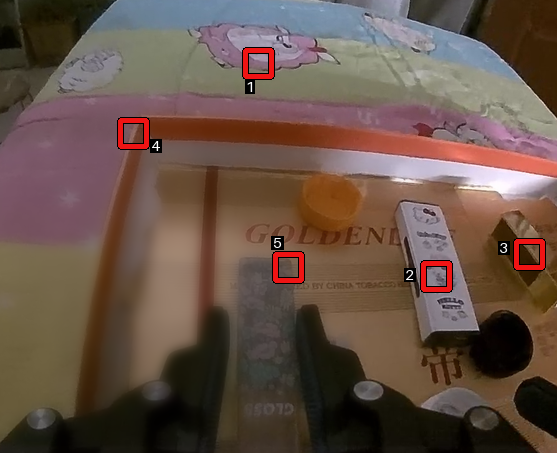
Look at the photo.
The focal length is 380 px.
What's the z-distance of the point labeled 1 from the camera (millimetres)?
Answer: 293
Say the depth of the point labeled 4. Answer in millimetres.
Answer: 163
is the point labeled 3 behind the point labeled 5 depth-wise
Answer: Yep
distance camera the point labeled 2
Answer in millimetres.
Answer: 158
